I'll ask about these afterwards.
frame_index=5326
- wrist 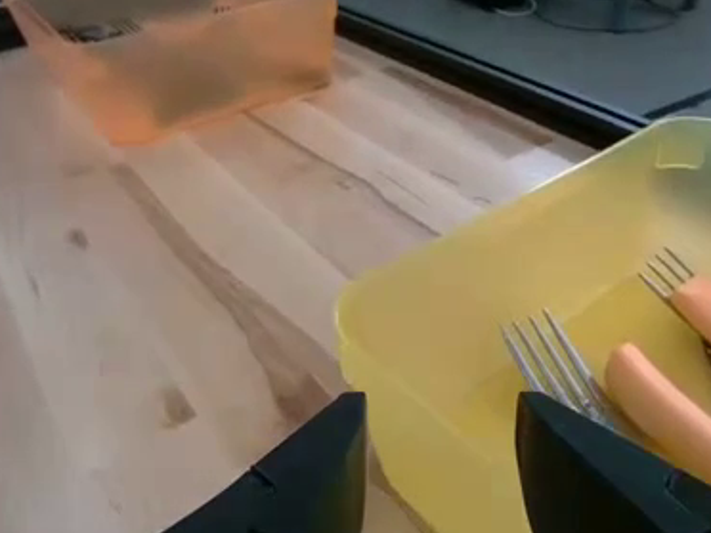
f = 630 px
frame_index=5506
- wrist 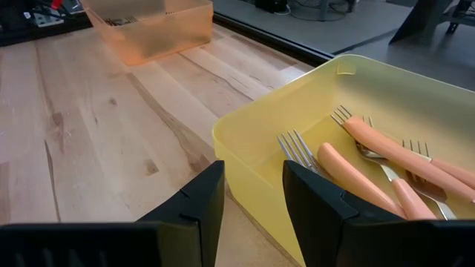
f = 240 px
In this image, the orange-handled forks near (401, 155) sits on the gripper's right.
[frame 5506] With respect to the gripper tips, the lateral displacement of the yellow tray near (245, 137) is 0.4 cm to the left.
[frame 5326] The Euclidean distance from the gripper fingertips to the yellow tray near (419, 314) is 9.0 cm.
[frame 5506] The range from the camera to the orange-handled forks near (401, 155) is 20.6 cm.
